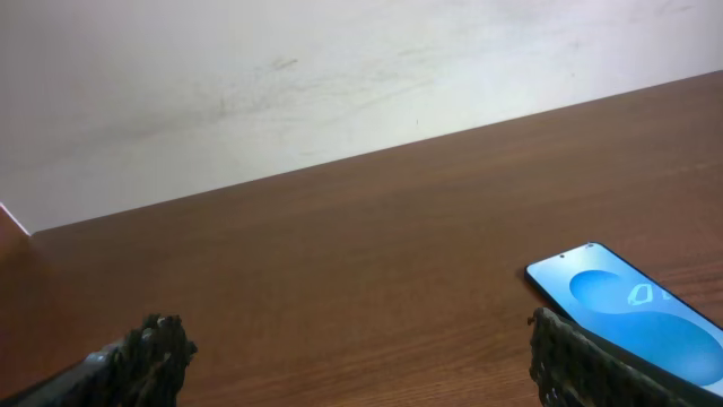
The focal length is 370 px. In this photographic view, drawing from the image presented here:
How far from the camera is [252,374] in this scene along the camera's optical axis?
0.293 m

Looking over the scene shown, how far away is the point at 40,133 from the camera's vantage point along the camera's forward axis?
1.796 ft

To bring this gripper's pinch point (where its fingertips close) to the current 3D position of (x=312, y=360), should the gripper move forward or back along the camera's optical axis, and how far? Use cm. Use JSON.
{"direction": "forward", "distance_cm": 19.7}

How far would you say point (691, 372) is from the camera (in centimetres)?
22.2

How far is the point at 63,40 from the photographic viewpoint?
493mm

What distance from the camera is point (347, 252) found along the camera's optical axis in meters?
0.402

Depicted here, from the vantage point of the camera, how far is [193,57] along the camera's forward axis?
20.39 inches

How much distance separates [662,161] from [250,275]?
491mm

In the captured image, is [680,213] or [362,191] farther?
[362,191]

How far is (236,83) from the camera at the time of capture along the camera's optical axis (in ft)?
1.774

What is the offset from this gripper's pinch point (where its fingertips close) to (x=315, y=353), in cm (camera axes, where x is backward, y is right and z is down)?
(-20.3, -3.7, 8.8)

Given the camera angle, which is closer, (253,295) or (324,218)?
(253,295)

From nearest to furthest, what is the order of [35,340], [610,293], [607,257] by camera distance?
[610,293] < [607,257] < [35,340]

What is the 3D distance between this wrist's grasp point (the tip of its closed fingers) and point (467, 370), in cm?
19.8

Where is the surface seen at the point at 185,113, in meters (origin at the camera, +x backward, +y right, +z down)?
(-0.554, -0.268, -0.138)

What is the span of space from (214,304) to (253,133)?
0.974ft

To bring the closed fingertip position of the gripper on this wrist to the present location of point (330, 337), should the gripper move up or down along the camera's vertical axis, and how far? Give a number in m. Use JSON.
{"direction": "down", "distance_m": 0.078}

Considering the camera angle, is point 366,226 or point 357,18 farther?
point 357,18

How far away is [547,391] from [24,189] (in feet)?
2.543

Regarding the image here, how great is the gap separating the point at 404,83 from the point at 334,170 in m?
0.173

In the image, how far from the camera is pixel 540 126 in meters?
0.570

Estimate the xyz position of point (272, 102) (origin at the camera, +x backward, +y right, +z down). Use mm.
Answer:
(-559, -136, -155)

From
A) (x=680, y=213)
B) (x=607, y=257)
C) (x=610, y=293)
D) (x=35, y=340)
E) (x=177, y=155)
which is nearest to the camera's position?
(x=610, y=293)

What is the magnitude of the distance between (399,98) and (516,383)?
17.33 inches

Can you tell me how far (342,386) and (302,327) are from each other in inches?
2.88

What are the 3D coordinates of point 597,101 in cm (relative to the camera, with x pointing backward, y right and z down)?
(-60.3, 39.0, -17.1)

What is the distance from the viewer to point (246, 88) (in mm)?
546
